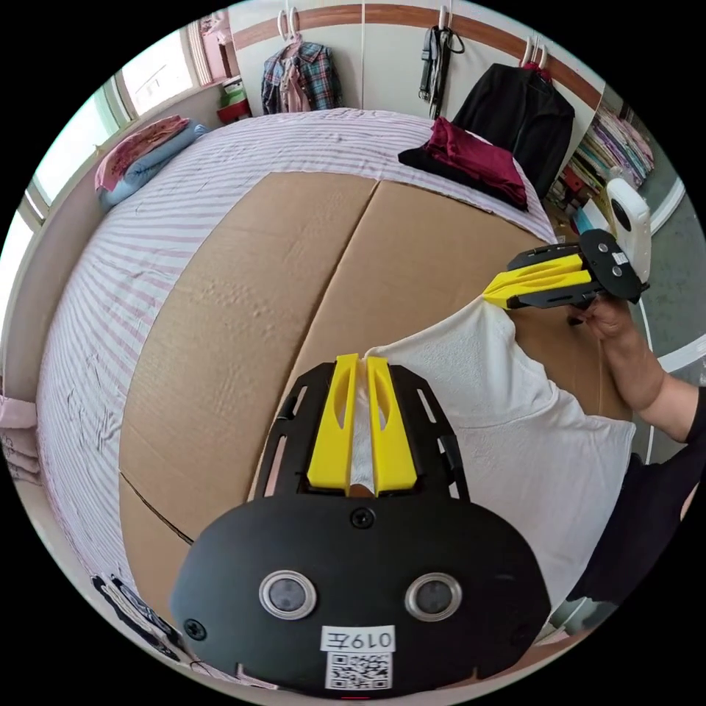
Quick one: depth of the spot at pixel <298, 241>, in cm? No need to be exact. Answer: 28 cm
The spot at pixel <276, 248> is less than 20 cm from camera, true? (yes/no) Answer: no
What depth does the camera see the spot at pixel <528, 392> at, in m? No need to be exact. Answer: 0.20 m
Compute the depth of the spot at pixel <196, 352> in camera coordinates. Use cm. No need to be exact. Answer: 23 cm
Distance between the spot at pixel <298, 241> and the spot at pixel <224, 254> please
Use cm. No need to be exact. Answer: 13 cm
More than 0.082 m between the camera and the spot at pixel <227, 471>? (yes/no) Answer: yes
